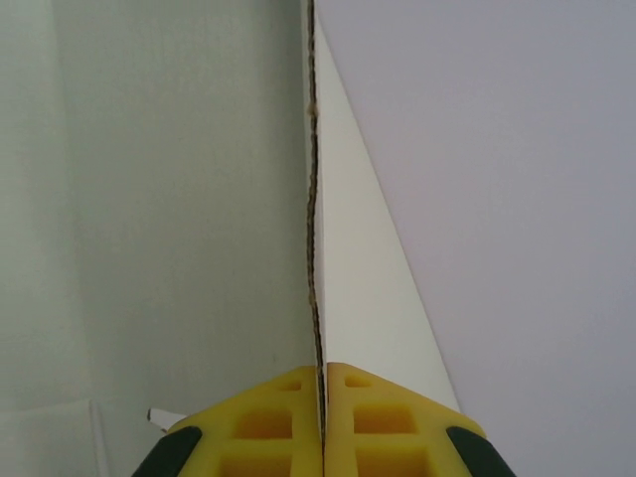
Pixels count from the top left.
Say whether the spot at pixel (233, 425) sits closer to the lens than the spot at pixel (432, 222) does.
Yes.
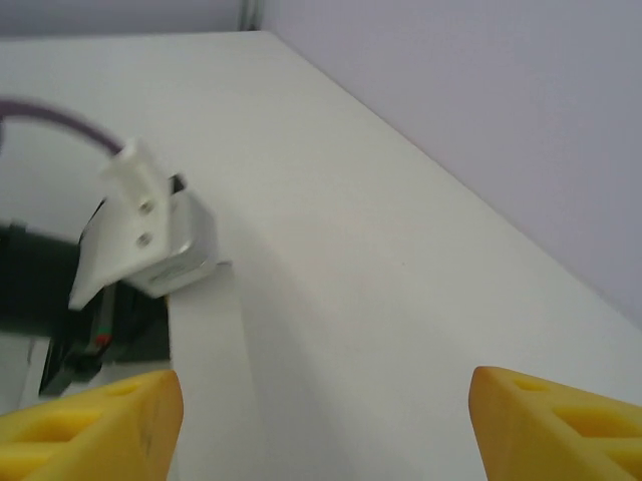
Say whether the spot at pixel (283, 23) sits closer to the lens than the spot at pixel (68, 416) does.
No.
